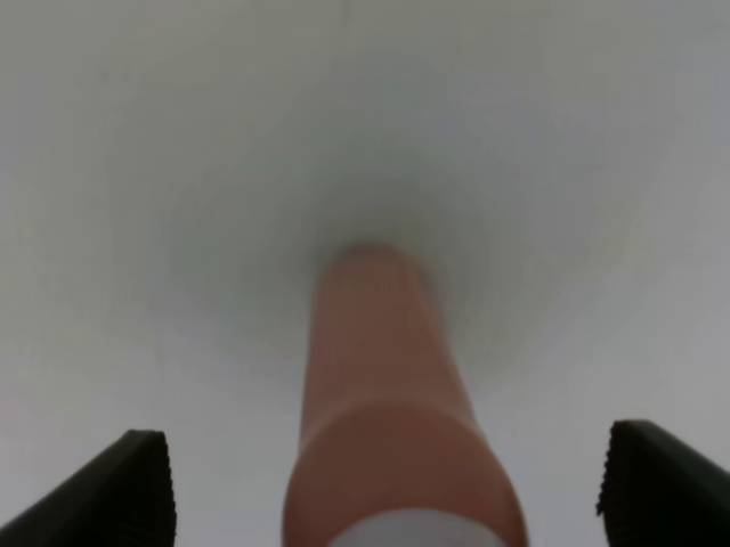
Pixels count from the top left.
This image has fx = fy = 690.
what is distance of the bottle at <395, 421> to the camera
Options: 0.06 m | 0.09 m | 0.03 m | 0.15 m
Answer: 0.09 m
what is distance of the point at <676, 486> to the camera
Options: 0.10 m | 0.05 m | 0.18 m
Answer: 0.10 m
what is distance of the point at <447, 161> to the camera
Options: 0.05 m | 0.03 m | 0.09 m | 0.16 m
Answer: 0.16 m
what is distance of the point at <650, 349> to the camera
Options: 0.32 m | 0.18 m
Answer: 0.18 m
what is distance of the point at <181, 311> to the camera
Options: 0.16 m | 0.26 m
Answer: 0.16 m
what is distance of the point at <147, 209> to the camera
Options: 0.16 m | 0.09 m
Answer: 0.16 m
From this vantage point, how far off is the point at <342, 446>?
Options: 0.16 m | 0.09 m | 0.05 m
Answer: 0.09 m
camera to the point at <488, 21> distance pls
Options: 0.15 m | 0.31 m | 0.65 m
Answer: 0.15 m
